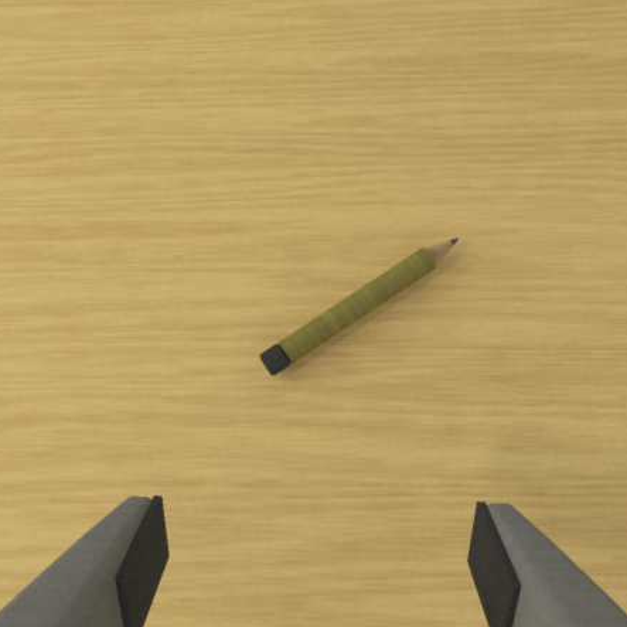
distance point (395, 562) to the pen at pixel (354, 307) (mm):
92
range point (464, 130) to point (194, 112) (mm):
119
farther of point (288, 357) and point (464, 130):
point (464, 130)
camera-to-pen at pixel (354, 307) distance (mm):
196
